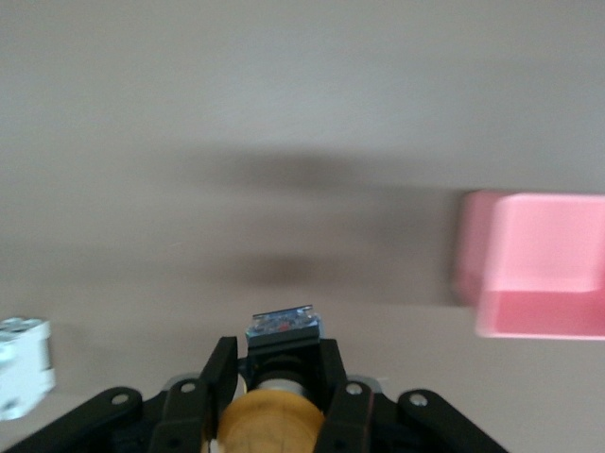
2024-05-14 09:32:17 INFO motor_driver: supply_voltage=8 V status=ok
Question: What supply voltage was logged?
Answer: The logged supply voltage was 8 V.

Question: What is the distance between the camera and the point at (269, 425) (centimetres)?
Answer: 11.4 cm

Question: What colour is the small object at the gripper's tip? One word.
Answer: Blue

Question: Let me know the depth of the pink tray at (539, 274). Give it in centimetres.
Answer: 33.3 cm

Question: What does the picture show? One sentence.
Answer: A black gripper with a round orange-yellow part and a small bluish object at its tip is above a plain grey surface, with a pink container on the right and a white object at the left edge.

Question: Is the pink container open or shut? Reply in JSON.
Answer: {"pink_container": "open"}

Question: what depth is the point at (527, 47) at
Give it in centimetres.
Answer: 29.1 cm

